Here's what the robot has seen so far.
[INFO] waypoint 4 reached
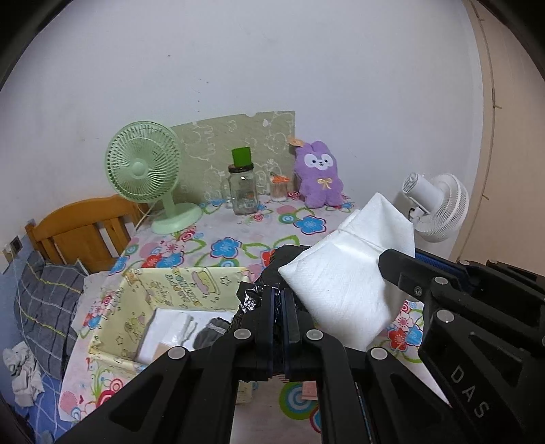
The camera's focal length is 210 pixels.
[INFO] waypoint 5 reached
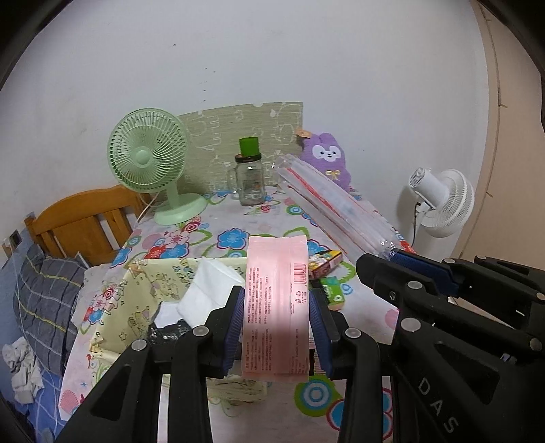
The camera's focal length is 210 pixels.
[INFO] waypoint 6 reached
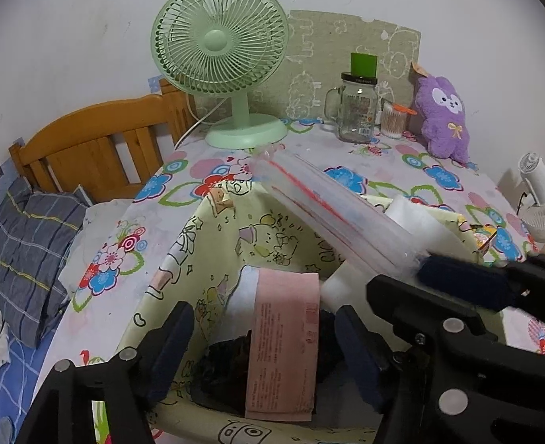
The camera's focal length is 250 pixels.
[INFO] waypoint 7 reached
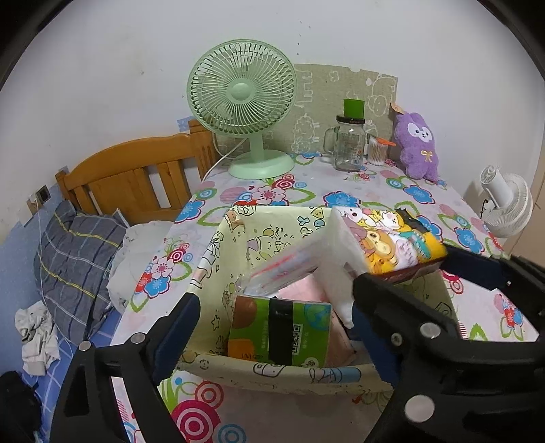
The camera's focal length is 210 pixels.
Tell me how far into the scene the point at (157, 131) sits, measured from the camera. ~22 in
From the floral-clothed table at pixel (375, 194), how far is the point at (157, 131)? ~27 in
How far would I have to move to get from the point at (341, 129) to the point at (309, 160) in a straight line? ~6 in
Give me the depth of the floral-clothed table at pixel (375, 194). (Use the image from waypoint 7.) ~16 in
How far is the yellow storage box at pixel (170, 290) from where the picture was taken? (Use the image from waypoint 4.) ~11 in
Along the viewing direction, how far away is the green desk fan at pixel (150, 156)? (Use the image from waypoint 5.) ~15 in
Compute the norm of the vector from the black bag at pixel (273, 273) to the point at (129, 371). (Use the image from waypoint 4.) ~8 in
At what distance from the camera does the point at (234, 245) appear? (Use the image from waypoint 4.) ~19 in
